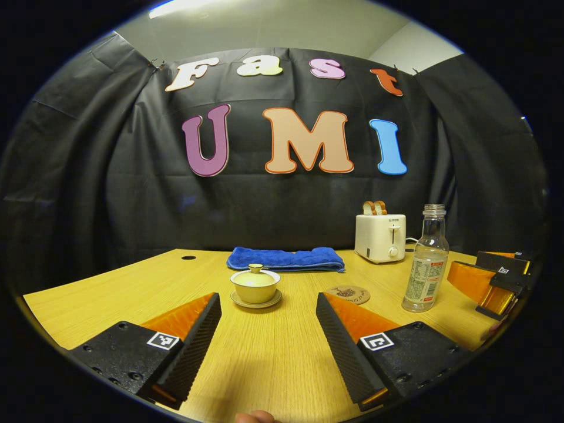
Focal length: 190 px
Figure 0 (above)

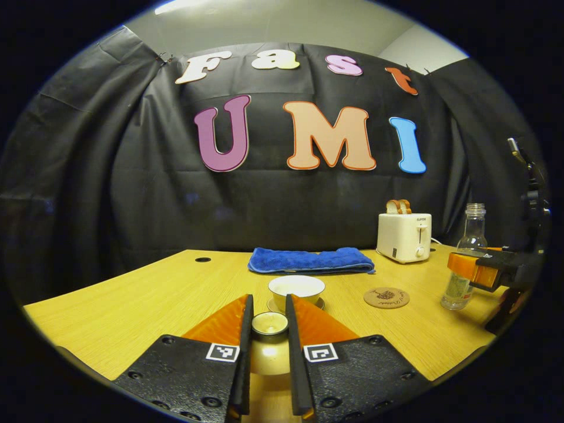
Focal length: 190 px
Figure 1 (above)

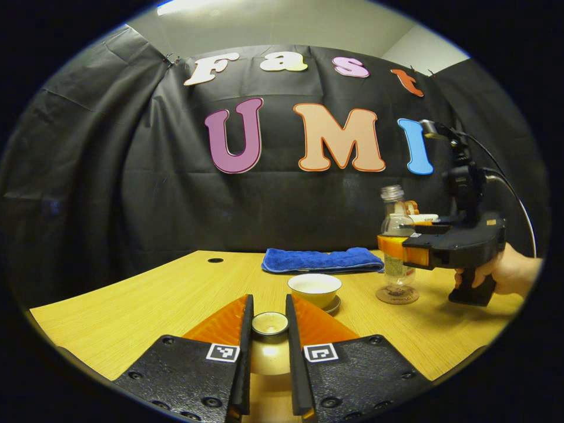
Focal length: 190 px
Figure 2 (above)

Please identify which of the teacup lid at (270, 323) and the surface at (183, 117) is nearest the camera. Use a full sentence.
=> Out of the teacup lid at (270, 323) and the surface at (183, 117), closest to the camera is the teacup lid at (270, 323).
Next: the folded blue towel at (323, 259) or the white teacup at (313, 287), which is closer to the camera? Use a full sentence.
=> Comparing the folded blue towel at (323, 259) with the white teacup at (313, 287), the nearer to the camera is the white teacup.
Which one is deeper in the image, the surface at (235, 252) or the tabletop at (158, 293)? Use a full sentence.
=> Of the tabletop at (158, 293) and the surface at (235, 252), the one with the larger depth is the surface at (235, 252).
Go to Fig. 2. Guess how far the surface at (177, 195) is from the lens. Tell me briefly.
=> The depth at the surface at (177, 195) is 63.7 centimetres.
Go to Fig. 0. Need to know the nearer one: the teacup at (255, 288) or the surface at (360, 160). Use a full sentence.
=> Measured from the camera, the closer of the teacup at (255, 288) and the surface at (360, 160) is the teacup at (255, 288).
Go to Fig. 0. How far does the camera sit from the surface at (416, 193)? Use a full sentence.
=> Seen from the camera, the surface at (416, 193) lies at a depth of 66.4 centimetres.
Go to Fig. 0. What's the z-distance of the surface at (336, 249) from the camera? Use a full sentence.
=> Seen from the camera, the surface at (336, 249) lies at a depth of 69.6 centimetres.
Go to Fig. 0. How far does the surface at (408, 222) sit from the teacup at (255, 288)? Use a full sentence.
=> The direct distance between the teacup at (255, 288) and the surface at (408, 222) works out to 70.5 centimetres.
